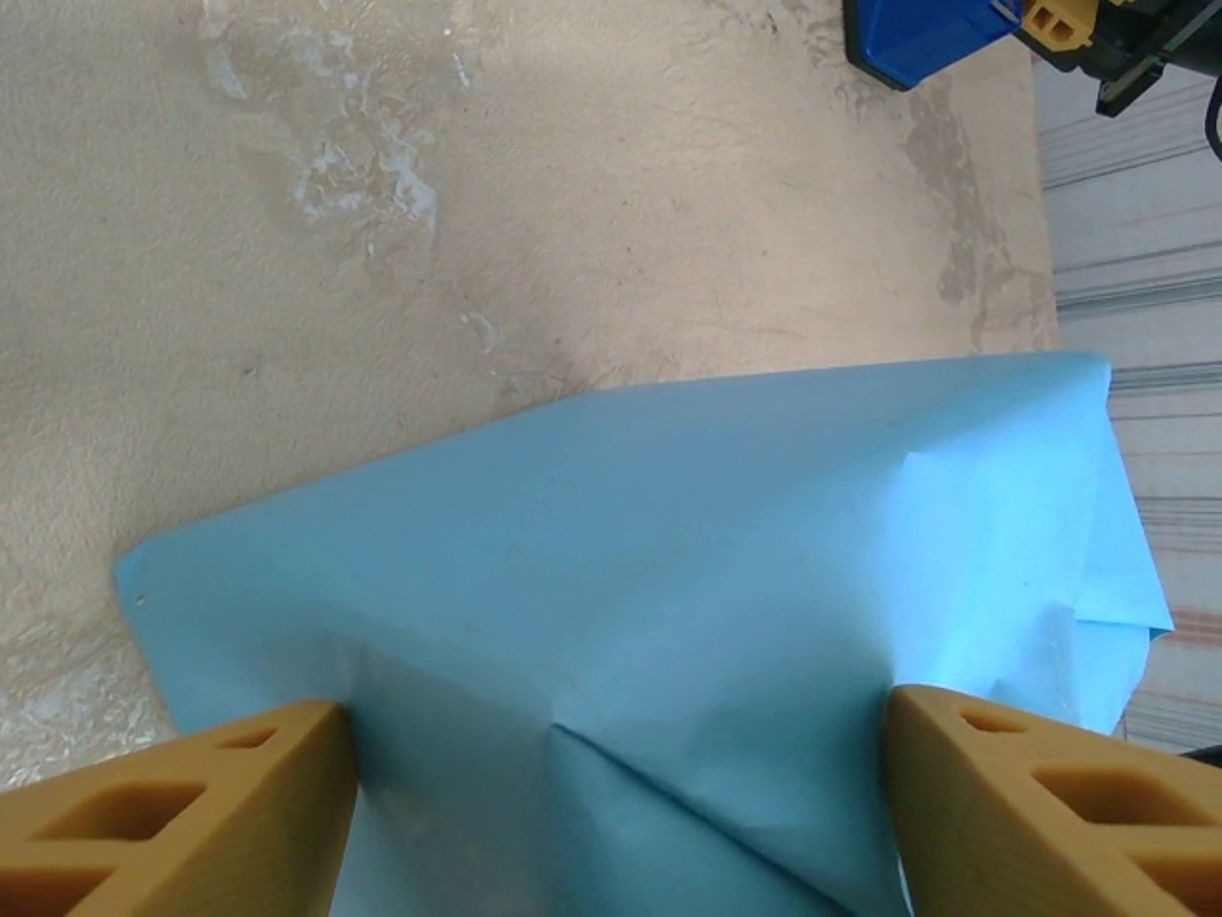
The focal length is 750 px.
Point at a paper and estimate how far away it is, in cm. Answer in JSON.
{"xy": [726, 554], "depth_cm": 8.7}
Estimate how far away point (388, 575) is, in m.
0.100
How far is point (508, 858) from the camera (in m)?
0.077
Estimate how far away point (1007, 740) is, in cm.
7.5
